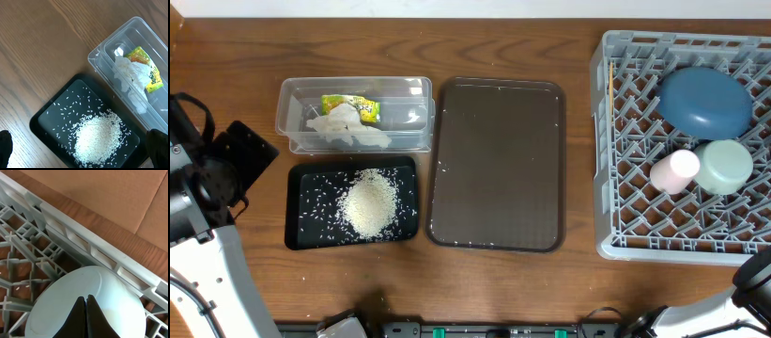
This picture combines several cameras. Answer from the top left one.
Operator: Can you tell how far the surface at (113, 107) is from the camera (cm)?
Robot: ~42.2 cm
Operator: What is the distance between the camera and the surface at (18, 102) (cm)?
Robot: ~38.0 cm
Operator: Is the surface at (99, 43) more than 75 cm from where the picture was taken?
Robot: nope
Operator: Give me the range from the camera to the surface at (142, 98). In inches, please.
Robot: ~15.6 in
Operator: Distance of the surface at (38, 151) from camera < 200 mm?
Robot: nope
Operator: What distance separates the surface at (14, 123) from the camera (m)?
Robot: ~0.372 m
